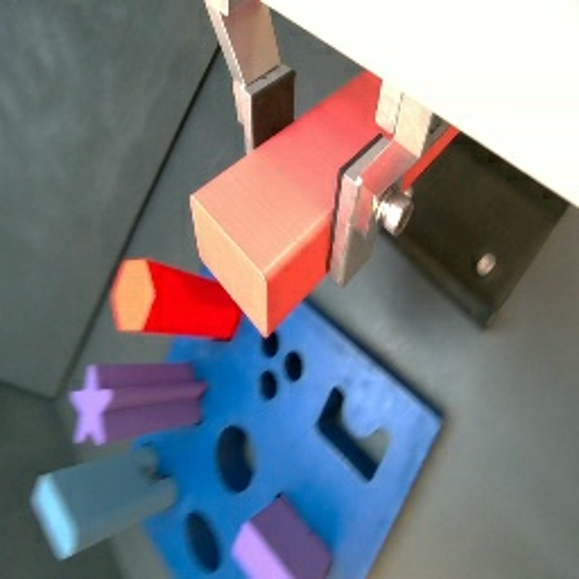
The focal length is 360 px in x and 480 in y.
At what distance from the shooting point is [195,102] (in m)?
0.440

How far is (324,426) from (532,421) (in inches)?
5.97

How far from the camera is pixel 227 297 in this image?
0.307m

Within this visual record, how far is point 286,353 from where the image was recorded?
0.968 ft

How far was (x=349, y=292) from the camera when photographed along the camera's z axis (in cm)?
32.6

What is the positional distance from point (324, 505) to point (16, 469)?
0.395 m

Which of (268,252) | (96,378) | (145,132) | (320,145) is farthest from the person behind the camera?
(145,132)

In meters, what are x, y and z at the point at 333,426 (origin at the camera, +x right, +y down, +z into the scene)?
(0.044, 0.086, 0.303)

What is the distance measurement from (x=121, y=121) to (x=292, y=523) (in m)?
0.384

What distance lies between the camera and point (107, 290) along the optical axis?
0.484 meters

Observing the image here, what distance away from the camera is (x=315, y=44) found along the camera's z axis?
367mm

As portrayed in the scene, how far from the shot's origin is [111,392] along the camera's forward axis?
243 millimetres

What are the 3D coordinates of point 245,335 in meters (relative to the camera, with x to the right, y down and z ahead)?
(-0.033, 0.029, 0.315)

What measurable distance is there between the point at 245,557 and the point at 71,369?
1.274 ft

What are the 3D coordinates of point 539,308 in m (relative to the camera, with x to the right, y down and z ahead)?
(0.189, 0.009, 0.258)

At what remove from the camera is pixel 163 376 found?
30.8cm

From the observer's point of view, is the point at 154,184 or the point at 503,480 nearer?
the point at 503,480

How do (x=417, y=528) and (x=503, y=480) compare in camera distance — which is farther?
(x=417, y=528)

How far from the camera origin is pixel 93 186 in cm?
43.8

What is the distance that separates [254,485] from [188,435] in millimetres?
78

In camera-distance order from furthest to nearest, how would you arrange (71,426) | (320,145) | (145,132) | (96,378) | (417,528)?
(71,426), (145,132), (417,528), (96,378), (320,145)

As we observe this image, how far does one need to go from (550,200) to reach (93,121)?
0.460 meters

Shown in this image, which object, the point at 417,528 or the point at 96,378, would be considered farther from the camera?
the point at 417,528
